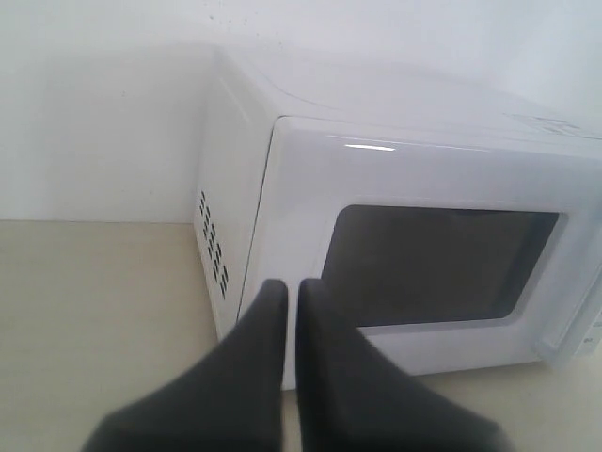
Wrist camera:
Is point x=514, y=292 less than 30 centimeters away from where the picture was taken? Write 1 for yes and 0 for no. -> 0
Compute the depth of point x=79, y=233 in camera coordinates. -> Somewhere near 58.9 centimeters.
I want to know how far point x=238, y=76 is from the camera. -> Maybe 41.9 centimeters.
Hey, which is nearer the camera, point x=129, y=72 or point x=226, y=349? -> Point x=226, y=349 sits closer.
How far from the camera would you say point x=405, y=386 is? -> I'd say 6.8 centimeters.
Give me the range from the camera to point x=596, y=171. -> That's 36.8 centimeters.
